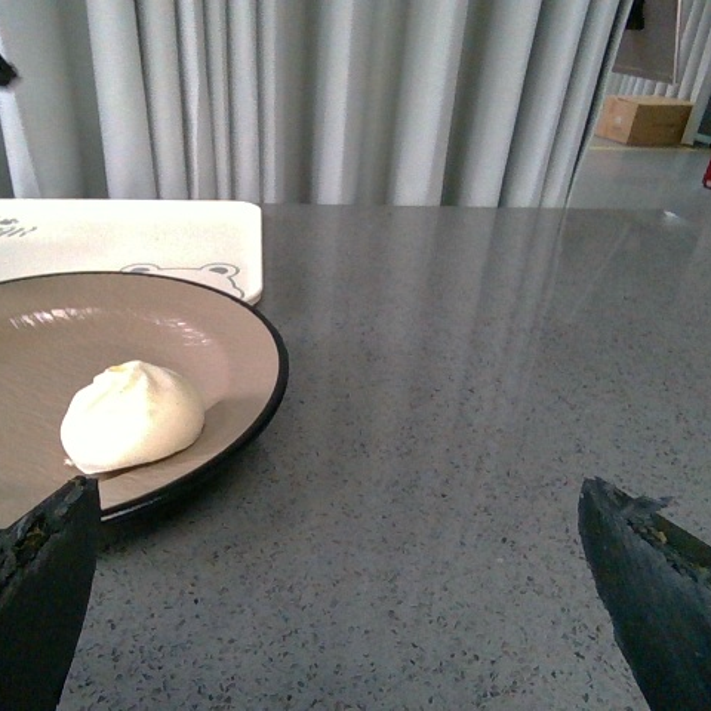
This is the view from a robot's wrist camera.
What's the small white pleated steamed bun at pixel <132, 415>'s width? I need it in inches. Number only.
2.4
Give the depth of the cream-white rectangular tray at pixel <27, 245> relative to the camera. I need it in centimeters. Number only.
56.6
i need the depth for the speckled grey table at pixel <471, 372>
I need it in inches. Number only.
15.1
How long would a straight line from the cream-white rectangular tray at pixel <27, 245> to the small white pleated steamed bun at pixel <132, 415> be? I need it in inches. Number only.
15.9
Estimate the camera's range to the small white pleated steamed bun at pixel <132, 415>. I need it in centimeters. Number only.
23.1
